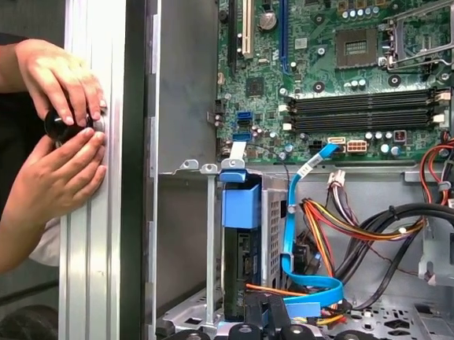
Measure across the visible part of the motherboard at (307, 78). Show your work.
Physical span: about 24.5 cm
Endpoints: (217, 78), (453, 78)
Span in pixels = 453 - 217 = 236 px
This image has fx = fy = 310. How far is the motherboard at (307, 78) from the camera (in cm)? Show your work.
Distance from the camera = focal length * physical span / span in pixels = 310 * 24.5 / 236 = 32.2 cm
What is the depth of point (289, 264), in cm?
27.0
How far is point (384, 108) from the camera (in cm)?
31.0
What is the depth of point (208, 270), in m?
0.224
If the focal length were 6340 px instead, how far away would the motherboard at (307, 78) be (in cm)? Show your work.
Distance from the camera = focal length * physical span / span in pixels = 6340 * 24.5 / 236 = 658.2 cm
